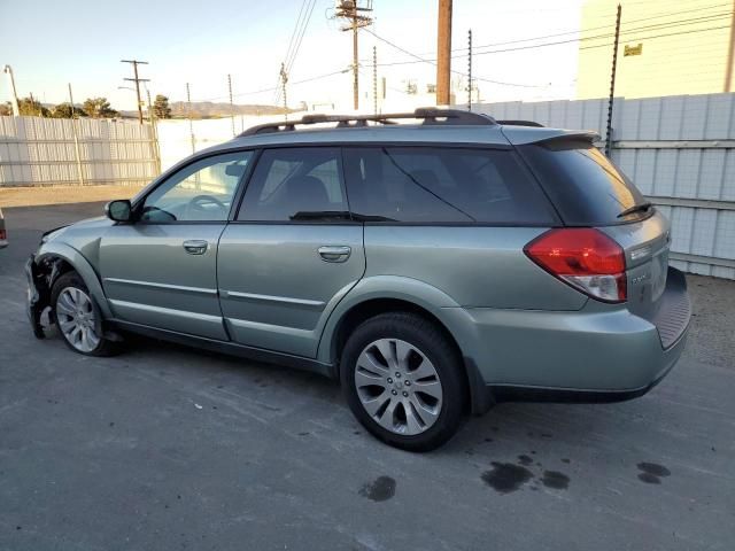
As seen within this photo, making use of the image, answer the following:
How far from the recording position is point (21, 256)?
928 centimetres

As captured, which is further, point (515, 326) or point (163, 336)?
point (163, 336)

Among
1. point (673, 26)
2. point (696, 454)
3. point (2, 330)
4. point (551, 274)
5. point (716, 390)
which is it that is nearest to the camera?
point (551, 274)

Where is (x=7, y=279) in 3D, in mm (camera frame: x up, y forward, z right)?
(-54, 7754, -4806)

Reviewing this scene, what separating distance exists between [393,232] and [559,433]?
1574 mm

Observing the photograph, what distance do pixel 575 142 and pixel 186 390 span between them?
3003 mm

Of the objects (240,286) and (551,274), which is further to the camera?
(240,286)

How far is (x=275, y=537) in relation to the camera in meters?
2.52

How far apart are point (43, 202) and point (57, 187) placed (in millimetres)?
6732

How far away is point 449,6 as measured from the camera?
10891 mm

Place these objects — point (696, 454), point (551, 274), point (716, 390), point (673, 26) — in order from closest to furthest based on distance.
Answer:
point (551, 274)
point (696, 454)
point (716, 390)
point (673, 26)

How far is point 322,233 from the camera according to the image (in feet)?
11.1

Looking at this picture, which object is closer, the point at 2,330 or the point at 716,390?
the point at 716,390

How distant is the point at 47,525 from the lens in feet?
8.57

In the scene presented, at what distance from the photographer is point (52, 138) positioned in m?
24.7

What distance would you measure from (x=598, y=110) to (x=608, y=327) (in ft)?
19.6

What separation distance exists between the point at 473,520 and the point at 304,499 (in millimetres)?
799

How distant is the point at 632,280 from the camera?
272 cm

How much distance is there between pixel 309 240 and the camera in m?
3.39

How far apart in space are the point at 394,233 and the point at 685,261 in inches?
218

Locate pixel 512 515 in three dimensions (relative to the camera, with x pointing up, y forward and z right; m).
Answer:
(-1.10, 2.65, 0.66)

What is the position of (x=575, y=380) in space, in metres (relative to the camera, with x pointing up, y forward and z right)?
(-0.50, 2.76, 0.99)

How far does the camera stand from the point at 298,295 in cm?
347
